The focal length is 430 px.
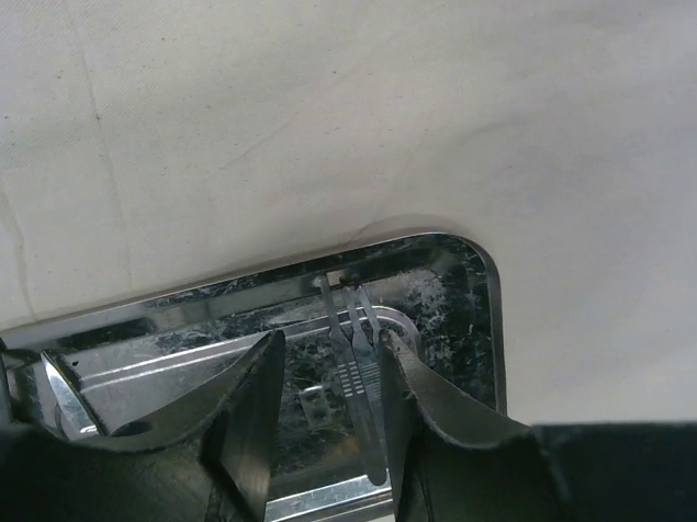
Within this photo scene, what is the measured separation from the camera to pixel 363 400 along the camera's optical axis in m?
0.212

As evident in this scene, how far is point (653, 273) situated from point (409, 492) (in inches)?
7.75

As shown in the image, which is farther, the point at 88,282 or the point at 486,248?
the point at 486,248

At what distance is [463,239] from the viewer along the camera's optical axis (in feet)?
0.592

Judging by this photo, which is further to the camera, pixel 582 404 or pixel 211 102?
pixel 582 404

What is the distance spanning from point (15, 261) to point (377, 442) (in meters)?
0.182

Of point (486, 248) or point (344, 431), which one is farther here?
point (344, 431)

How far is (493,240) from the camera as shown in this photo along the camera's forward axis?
188mm

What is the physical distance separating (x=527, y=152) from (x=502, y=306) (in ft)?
0.226

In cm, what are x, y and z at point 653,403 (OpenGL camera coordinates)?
(18.2, -8.5, -24.8)

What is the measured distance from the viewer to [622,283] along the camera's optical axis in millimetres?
209

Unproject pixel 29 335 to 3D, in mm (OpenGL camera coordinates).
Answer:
(-129, -30, -172)

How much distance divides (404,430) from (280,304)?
0.109m

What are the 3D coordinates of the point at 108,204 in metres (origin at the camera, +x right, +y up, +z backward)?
(-0.088, 0.021, -0.158)

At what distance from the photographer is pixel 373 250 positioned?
178 mm

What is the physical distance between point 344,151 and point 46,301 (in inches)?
5.14

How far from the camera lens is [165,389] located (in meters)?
0.194

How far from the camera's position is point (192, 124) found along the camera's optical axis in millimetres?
152

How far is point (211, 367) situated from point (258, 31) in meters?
0.138

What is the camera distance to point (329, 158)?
16.3cm

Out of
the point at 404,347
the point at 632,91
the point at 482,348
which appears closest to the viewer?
the point at 404,347

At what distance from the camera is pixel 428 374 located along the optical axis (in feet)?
0.331

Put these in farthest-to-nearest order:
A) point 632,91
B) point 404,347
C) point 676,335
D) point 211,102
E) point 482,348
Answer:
1. point 676,335
2. point 482,348
3. point 632,91
4. point 211,102
5. point 404,347
